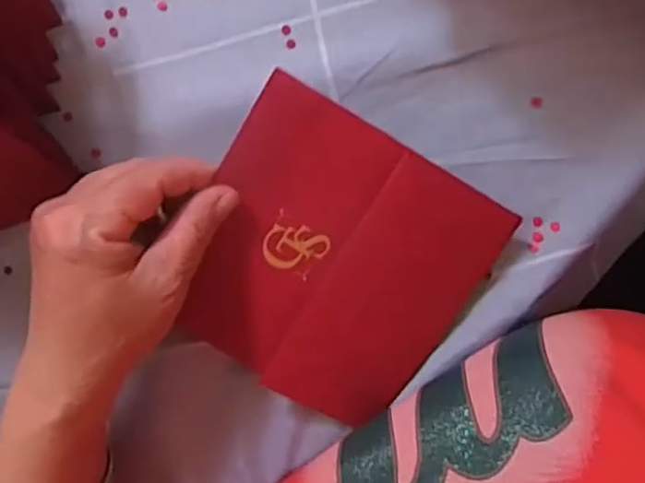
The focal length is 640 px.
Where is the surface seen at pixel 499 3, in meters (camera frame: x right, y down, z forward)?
(0.089, -0.120, 0.320)

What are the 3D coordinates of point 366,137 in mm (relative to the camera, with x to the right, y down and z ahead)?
(20, -47, 290)

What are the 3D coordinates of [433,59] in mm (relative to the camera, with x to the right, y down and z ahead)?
(56, -93, 324)

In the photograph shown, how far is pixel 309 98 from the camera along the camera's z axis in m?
0.29

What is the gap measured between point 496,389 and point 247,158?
0.511 feet

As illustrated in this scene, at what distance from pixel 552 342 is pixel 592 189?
0.273ft

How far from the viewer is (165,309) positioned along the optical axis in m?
0.27

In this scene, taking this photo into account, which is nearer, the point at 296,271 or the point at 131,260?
the point at 131,260

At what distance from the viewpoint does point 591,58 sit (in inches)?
12.53

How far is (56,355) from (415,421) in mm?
163

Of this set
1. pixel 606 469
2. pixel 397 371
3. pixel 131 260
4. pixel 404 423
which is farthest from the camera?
pixel 397 371

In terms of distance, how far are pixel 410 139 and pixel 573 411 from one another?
0.15 metres

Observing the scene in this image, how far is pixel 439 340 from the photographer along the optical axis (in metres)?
0.33

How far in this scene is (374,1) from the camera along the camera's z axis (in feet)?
1.06

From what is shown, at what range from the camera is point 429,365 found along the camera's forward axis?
0.33 metres

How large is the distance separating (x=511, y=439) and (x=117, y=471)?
0.718 ft

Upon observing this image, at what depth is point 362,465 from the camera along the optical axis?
29.9cm

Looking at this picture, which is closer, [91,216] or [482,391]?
[91,216]

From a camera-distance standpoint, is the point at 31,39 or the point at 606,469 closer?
the point at 606,469

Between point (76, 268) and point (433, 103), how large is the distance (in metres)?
0.19

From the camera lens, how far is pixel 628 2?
31.4 cm

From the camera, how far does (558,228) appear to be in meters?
0.32

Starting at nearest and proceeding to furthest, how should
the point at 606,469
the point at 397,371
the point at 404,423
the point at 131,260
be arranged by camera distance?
the point at 606,469 < the point at 131,260 < the point at 404,423 < the point at 397,371
